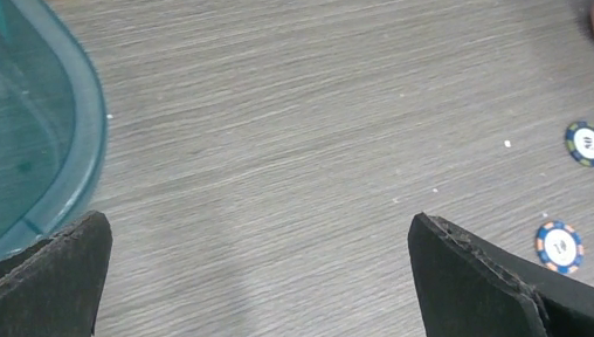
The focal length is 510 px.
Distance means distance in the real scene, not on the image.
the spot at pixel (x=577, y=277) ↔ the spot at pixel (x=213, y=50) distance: 0.326 m
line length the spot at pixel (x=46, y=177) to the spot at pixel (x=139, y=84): 0.087 m
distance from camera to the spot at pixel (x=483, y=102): 0.418 m
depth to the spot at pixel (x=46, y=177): 0.314 m
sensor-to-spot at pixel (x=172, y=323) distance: 0.311 m
